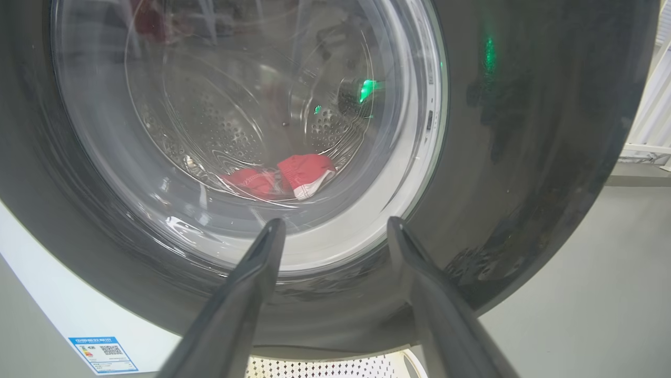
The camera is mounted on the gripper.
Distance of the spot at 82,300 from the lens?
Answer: Approx. 319 millimetres
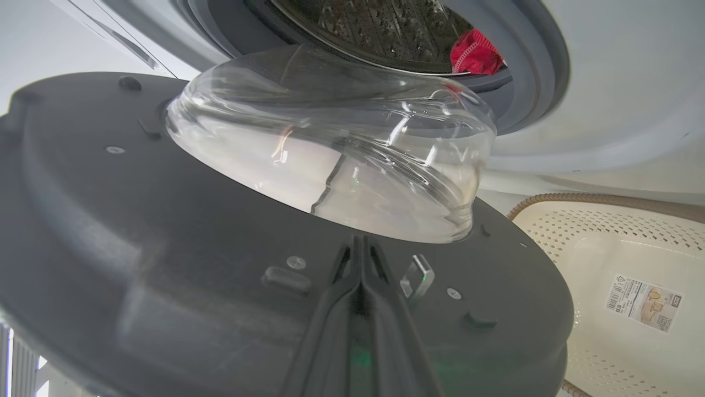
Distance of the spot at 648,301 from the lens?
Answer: Approx. 384 millimetres
